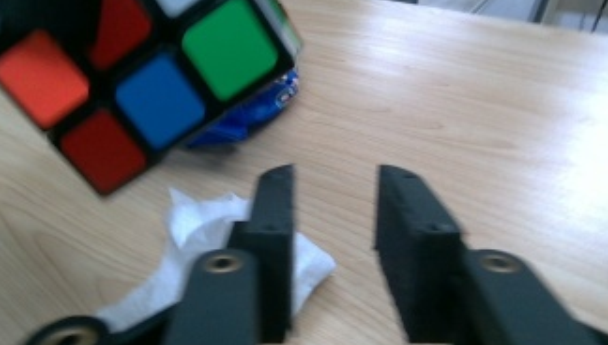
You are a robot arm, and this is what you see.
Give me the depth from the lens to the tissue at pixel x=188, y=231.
21.1 cm
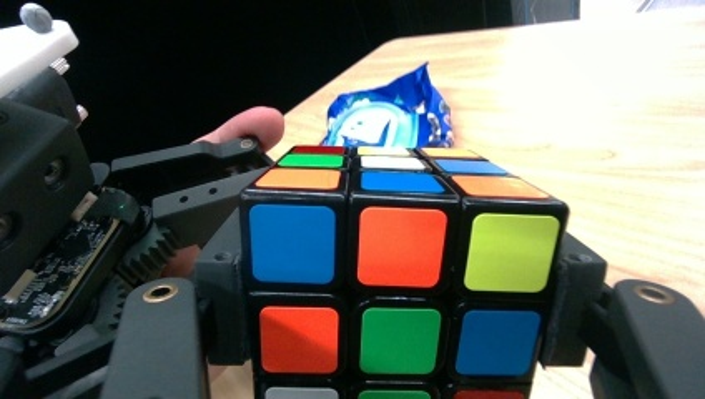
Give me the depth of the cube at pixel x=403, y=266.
6.7 cm
